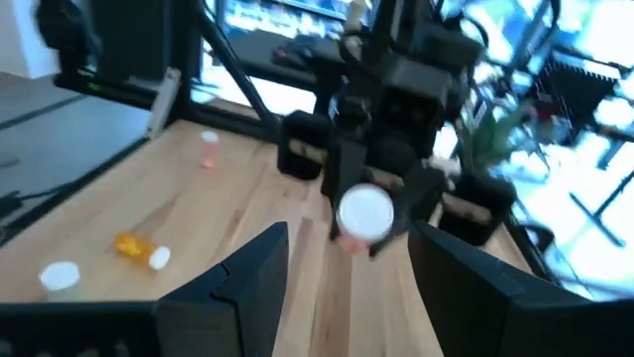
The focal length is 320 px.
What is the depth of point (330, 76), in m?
1.011
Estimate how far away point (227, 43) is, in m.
0.643
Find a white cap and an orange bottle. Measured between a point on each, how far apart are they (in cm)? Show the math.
White cap: at (159, 258), depth ≈ 37.3 cm
Orange bottle: at (135, 247), depth ≈ 38.3 cm
Difference across the image ≈ 3.6 cm
Depth difference = 38.3 − 37.3 = 1.0 cm
Distance = √(difference across the image² + depth difference²) = √(3.6² + 1.0²) = 3.7 cm
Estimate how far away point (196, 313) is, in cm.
4.4
